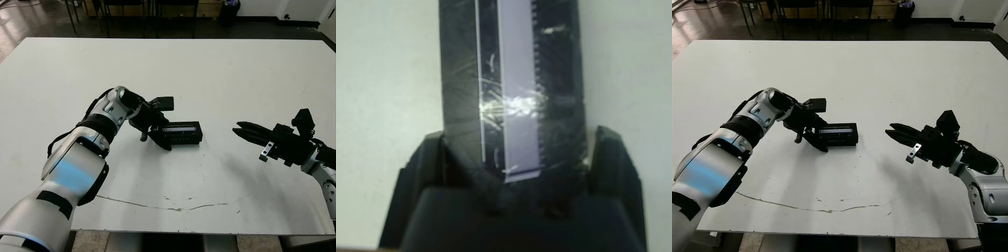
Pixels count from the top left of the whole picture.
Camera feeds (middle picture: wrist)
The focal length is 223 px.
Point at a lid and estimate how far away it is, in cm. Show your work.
Pixel: (519, 77)
Edge pixels: (443, 88), (582, 83)
Apparent size = √((582 − 443)² + (88 − 83)²) = 139 px
Actual size ≈ 5.5 cm
Distance = focal length × actual size / apparent size = 223 × 5.5 / 139 = 8.8 cm
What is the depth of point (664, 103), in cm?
12.1
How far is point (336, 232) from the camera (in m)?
0.122
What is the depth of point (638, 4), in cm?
12.4
